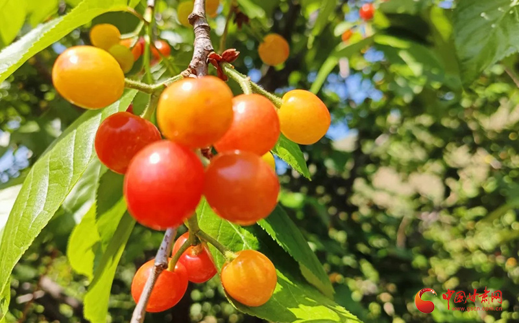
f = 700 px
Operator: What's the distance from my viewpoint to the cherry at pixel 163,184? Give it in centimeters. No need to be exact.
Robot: 14
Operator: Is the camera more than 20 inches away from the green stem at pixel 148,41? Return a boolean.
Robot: false
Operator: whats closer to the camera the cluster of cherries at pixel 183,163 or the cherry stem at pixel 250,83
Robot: cluster of cherries
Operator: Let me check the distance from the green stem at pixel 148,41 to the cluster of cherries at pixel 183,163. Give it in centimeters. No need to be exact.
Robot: 10
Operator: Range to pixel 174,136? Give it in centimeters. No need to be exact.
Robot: 14
